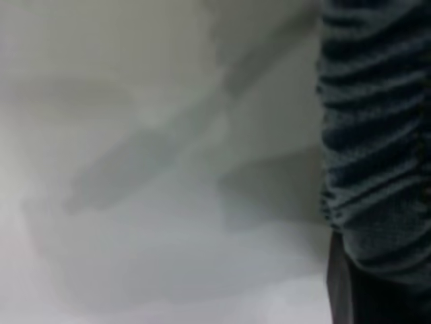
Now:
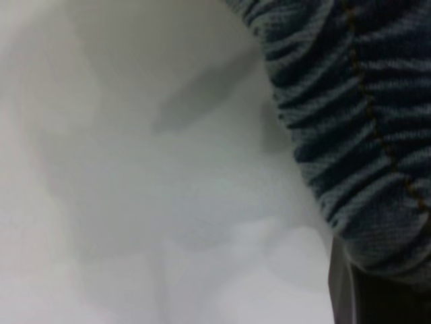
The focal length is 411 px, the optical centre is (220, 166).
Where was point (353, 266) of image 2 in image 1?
on the gripper
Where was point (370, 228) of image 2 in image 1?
moved
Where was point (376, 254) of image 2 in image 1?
on the gripper
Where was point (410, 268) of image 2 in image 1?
on the gripper
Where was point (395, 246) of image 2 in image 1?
on the gripper
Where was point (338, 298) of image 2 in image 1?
on the gripper
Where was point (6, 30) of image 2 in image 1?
out of view
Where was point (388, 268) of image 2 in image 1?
on the gripper
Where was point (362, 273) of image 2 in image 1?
on the gripper
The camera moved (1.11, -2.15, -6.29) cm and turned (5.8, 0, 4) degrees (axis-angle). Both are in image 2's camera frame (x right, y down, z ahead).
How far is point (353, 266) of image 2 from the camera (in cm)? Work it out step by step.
In image 1: it moves with the camera, so can't triangulate
Depth by eye ~ 10.3 cm
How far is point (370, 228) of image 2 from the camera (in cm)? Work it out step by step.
In image 1: it moved, so can't triangulate
Depth by eye ~ 9.8 cm
